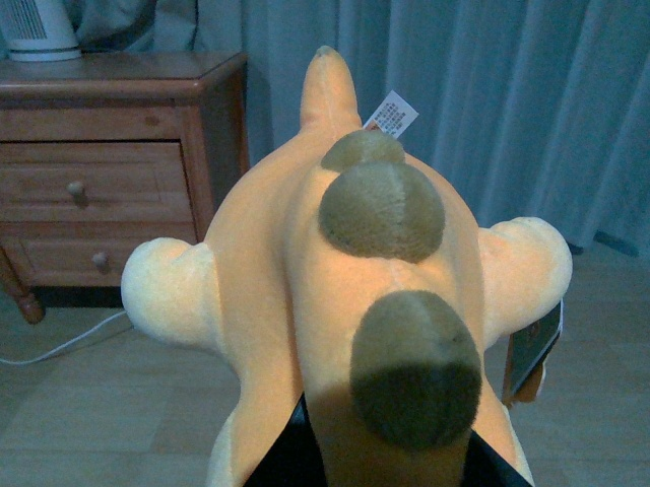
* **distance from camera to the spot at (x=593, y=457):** 0.634 m
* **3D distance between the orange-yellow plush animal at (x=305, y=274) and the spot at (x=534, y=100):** 1.106 m
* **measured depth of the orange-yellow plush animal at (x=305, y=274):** 0.071 m
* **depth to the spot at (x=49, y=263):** 0.812 m
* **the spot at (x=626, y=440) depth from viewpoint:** 0.651 m
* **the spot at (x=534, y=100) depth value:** 0.979 m
